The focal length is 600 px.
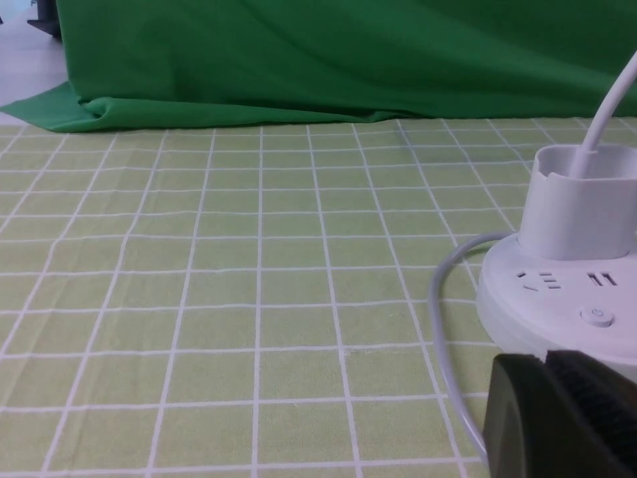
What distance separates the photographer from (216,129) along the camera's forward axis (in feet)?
2.010

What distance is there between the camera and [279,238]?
0.443 metres

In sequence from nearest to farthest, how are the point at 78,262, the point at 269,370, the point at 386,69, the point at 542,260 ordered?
the point at 269,370
the point at 542,260
the point at 78,262
the point at 386,69

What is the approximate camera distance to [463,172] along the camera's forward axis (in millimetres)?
535

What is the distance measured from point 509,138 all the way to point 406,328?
0.310 metres

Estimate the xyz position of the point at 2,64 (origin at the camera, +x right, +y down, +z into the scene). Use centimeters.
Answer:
(-41.1, -22.7, 78.2)

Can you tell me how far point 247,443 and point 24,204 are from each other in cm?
30.8

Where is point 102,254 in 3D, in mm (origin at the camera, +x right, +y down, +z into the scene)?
(-153, 11, 425)

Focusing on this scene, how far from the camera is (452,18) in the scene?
594 mm

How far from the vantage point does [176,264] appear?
413mm

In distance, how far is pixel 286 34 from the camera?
599mm

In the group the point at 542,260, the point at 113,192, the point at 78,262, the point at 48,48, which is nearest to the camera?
the point at 542,260

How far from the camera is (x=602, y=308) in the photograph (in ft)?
1.072

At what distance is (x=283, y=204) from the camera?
48.4cm

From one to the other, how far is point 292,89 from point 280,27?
63mm

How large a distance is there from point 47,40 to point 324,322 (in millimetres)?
724

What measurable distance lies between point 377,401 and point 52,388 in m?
0.174

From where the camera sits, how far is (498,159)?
21.86 inches

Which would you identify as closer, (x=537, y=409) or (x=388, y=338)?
(x=537, y=409)

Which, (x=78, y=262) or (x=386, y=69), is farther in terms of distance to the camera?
(x=386, y=69)

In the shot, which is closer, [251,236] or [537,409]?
[537,409]

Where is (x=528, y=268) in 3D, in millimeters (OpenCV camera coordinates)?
(126, 18, 362)

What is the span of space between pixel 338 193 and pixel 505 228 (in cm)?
13.5
